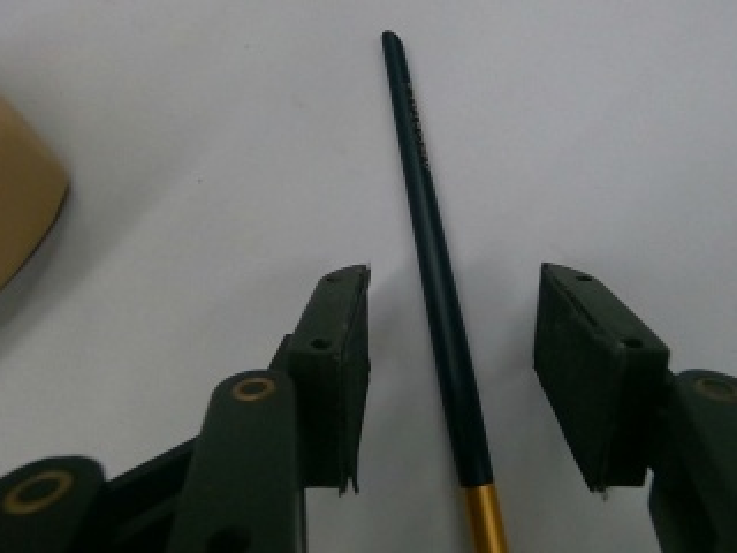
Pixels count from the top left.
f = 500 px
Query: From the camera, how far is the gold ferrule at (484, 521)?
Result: I'd estimate 10.4 cm.
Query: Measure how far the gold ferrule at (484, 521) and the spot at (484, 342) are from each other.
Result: It comes to 3.8 cm.
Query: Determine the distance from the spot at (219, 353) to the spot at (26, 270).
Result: About 5.7 cm.
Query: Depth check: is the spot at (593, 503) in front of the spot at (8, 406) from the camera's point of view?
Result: Yes
